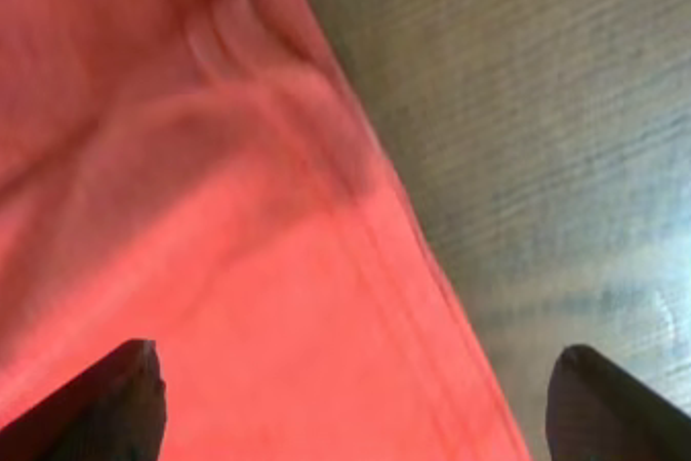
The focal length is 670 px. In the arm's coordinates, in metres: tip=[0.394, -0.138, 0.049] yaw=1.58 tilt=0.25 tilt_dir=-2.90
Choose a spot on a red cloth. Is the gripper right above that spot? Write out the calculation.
Red cloth: pixel (44, 158)
Going straight down, the gripper lands at: (371, 236)
Error right in the picture ≈ -0.079 m
Error up in the picture ≈ 0.017 m
Picture right, in the arm's axes = (cos(yaw), sin(yaw)) = (cos(1.58), sin(1.58)) = (-0.009, 1.000)
Picture up, in the arm's axes = (-sin(yaw), cos(yaw)) = (-1.000, -0.009)
Move = error right · picture right + error up · picture up = -0.079 · (-0.009, 1.000) + 0.017 · (-1.000, -0.009) = (-0.016, -0.079) m
New position = tip + move = (0.394, -0.138) + (-0.016, -0.079) = (0.378, -0.217) m
Distance to move = √((-0.016)² + (-0.079)²) = 0.081 m
Lined up (within 0.02 m)? 0.081 ≥ 0.02, so no
